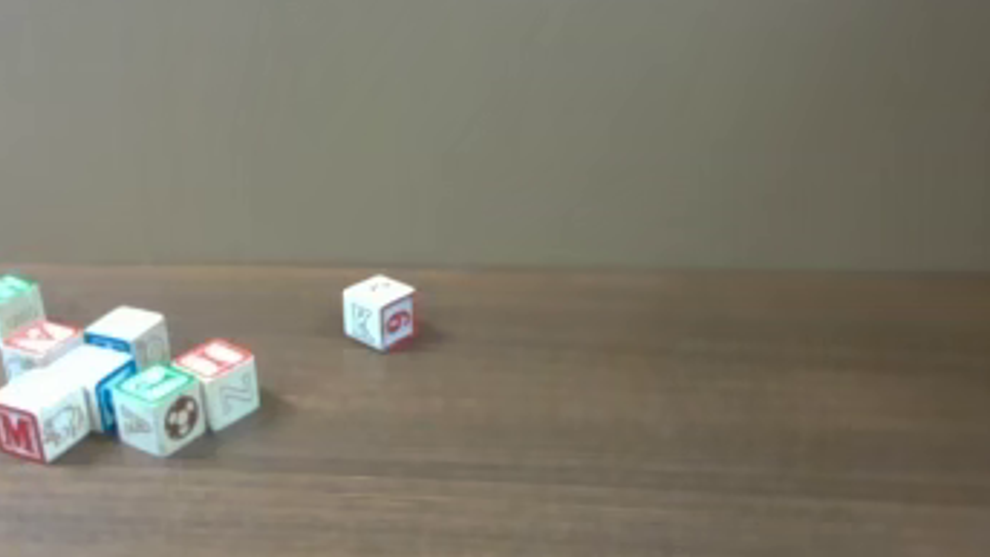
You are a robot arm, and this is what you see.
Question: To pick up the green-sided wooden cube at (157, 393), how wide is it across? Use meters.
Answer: About 0.039 meters.

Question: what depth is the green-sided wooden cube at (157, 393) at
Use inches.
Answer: 17.0 inches or so.

